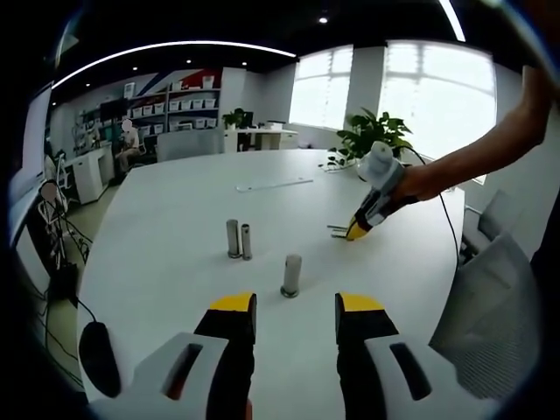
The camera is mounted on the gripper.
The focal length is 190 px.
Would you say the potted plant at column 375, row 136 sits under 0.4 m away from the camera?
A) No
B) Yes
A)
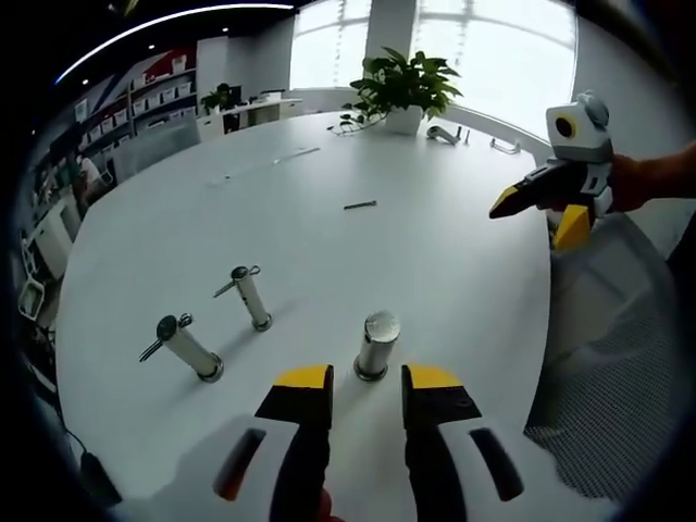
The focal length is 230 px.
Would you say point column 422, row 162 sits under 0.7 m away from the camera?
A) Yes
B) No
A)
